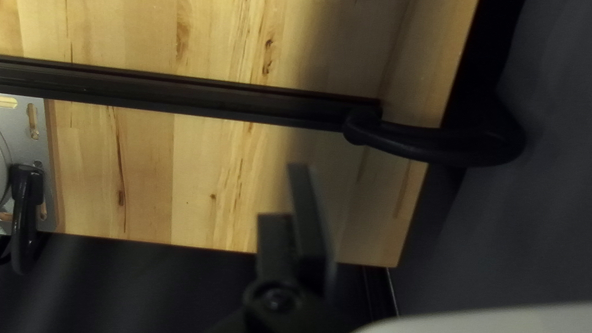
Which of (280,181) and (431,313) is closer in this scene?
(280,181)

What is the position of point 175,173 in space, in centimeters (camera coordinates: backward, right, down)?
(-44.6, -9.4, 0.6)

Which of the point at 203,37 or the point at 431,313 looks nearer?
the point at 203,37

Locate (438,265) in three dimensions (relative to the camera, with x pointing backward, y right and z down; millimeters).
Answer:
(-610, 144, 101)

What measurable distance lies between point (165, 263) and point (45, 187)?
246 mm

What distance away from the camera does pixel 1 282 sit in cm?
61.8

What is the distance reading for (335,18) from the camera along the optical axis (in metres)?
0.388

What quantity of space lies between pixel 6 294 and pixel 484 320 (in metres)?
0.644

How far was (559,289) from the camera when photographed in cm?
42.4

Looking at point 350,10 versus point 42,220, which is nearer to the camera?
point 350,10

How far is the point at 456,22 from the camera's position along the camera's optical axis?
1.286 feet

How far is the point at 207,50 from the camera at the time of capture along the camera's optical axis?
0.396 meters

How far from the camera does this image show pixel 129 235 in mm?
477

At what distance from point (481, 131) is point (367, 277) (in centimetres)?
38.8

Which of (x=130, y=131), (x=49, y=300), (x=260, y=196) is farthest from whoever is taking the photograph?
(x=49, y=300)

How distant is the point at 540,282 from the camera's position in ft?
1.464

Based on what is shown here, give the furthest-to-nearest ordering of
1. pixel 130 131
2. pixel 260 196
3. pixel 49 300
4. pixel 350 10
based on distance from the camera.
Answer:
pixel 49 300 > pixel 260 196 > pixel 130 131 > pixel 350 10

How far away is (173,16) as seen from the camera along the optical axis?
384 mm

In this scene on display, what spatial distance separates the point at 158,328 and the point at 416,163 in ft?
1.082

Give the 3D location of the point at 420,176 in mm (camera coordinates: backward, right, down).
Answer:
(-453, 93, 8)

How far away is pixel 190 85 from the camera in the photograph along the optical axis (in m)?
0.401

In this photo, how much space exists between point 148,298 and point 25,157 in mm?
255

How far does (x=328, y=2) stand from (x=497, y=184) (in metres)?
0.236
